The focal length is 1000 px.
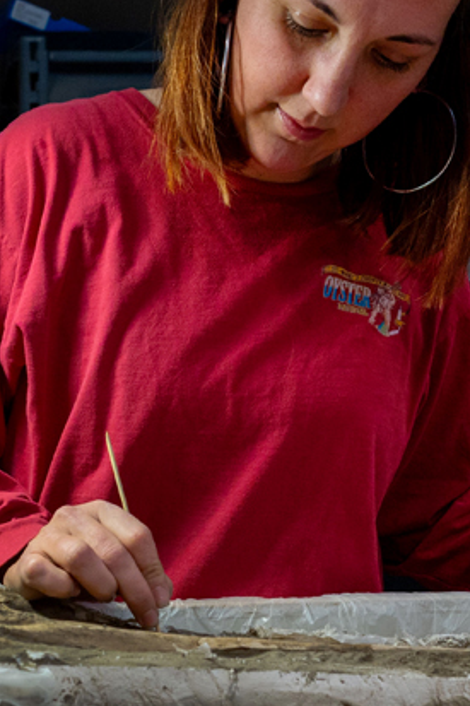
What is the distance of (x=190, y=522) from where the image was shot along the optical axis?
103cm

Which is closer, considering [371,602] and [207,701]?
[207,701]

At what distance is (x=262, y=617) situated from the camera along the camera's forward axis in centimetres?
84

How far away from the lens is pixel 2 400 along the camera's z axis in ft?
3.37

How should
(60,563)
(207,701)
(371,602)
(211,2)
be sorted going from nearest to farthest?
(207,701) < (60,563) < (371,602) < (211,2)

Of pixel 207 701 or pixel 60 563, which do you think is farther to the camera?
pixel 60 563

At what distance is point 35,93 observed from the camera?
2.19 m

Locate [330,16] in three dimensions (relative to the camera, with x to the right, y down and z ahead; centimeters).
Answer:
(8, -29, 88)

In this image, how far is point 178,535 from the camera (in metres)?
1.03

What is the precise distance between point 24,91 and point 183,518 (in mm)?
1401

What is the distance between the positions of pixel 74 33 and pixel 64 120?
4.01 feet

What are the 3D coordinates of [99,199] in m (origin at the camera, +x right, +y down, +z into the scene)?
(-0.14, -0.16, 1.05)

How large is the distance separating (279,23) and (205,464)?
44 centimetres

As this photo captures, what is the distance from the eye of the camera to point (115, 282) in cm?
103

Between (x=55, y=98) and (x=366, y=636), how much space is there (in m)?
1.66

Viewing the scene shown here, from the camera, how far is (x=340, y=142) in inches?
40.0

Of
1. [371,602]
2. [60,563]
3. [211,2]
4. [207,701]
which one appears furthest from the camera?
[211,2]

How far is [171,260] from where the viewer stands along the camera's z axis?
3.49 feet

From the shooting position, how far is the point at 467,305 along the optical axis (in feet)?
4.06

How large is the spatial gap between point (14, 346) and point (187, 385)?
0.58 ft

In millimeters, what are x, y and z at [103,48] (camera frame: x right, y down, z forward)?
(-290, -672, 2250)

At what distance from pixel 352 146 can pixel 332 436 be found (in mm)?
349

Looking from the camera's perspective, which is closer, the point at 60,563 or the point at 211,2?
the point at 60,563
